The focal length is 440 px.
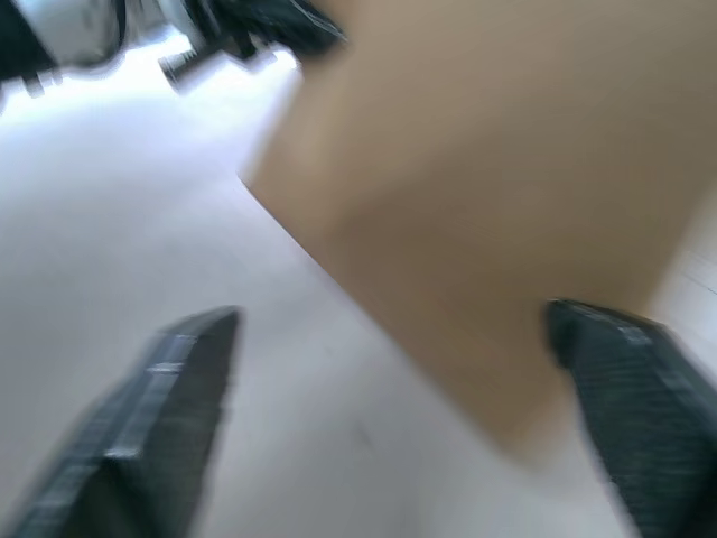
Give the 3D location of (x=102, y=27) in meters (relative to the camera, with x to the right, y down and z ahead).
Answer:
(-0.153, -0.148, 0.266)

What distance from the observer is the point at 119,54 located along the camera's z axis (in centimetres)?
28.5

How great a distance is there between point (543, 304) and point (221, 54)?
0.755ft

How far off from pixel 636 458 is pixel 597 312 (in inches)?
1.09

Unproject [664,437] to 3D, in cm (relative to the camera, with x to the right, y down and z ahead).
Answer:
(4.6, 2.5, 6.4)

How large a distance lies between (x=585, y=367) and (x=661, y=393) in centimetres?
2.0

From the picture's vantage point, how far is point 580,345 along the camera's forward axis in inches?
3.45

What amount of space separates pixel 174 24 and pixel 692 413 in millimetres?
305

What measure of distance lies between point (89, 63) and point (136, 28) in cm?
3.7

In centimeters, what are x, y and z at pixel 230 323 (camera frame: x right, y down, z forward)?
(-2.6, 1.1, 9.4)

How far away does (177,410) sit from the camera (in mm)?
66

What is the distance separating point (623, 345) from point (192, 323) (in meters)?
0.077

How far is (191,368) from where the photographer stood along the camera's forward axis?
72mm

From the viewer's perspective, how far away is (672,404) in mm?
63

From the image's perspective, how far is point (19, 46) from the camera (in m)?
0.249

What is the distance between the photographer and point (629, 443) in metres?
0.072

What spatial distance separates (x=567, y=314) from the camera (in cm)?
9.4

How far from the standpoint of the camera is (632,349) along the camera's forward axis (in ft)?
0.237

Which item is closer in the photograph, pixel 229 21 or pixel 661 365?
pixel 661 365
